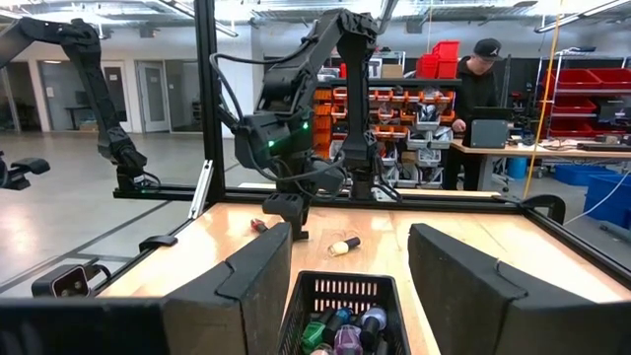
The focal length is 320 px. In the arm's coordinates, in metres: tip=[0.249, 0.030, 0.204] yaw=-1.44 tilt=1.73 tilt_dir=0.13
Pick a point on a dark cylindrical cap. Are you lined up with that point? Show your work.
Dark cylindrical cap: pixel (371, 323)
Where the gripper would land, going straight down: below the picture
Gap right in the picture ≈ 0.051 m
Gap up in the picture ≈ 0.200 m
Picture right, in the arm's axes = (cos(yaw), sin(yaw)) = (cos(-1.44), sin(-1.44)) = (0.130, -0.991)
Picture up, in the arm's axes = (-sin(yaw), cos(yaw)) = (0.991, 0.130)
Move = gap right · picture right + gap up · picture up = 0.051 · (0.130, -0.991) + 0.200 · (0.991, 0.130) = (0.205, -0.025) m
Target = tip + move = (0.249, 0.030) + (0.205, -0.025) = (0.454, 0.005) m
Length of the move = √(0.205² + (-0.025)²) = 0.207 m
Lined up (within 0.02 m)? 0.207 ≥ 0.02, so no
